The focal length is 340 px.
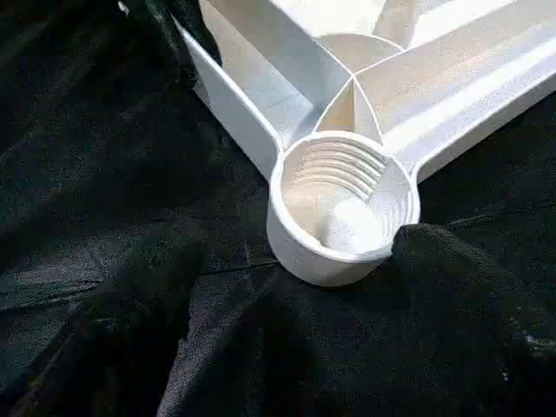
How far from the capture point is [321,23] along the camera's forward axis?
0.727 ft

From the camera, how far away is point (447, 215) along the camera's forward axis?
0.548ft

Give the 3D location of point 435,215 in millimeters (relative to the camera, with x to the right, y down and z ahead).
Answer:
(76, 2, 166)

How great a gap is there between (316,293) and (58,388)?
0.341ft

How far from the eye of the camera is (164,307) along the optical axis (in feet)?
0.227

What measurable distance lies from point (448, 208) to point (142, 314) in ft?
0.505

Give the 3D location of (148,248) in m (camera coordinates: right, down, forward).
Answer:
(-0.029, 0.008, 0.077)

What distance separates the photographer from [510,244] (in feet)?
0.536

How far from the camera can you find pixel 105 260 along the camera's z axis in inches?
5.34

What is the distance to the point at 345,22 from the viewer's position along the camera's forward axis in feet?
0.743

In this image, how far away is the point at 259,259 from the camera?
0.476ft

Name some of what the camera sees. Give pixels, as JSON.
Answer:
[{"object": "threaded round socket", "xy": [341, 201]}]

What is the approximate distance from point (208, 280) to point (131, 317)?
0.078 metres

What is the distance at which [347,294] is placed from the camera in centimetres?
14.2
